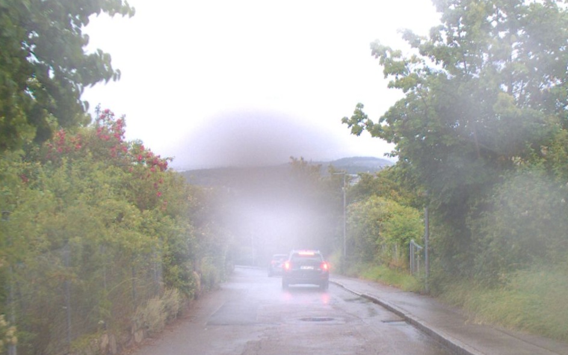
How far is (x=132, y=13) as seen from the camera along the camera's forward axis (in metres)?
8.05

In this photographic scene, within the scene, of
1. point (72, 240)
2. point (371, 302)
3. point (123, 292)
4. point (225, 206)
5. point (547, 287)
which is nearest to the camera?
point (72, 240)

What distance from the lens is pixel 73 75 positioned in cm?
800

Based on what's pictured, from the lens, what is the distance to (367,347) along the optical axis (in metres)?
14.4

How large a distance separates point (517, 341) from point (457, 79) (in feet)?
34.3

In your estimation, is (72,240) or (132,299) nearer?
(72,240)

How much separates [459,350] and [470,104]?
31.1 ft

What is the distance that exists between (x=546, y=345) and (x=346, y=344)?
11.0ft

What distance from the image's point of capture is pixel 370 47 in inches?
819

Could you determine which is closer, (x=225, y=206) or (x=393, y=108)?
(x=393, y=108)

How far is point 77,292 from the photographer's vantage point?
11544 millimetres

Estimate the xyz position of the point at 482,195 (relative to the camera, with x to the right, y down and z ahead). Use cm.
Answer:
(467, 40, 2256)

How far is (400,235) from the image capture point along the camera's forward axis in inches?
1539

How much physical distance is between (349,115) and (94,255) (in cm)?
1191

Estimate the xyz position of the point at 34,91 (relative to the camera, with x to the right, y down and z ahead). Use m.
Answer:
(-1.94, -0.64, 7.93)

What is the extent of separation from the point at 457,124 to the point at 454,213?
2.63m

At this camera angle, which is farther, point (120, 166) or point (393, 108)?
point (393, 108)

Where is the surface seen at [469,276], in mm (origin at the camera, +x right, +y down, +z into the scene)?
(4461, 2262, 23099)

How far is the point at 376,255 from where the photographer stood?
50.8 meters

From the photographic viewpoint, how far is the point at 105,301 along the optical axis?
1281cm

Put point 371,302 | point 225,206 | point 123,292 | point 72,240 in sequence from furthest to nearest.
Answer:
point 225,206
point 371,302
point 123,292
point 72,240

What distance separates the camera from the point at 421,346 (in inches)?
566

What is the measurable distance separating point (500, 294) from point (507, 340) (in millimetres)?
4898
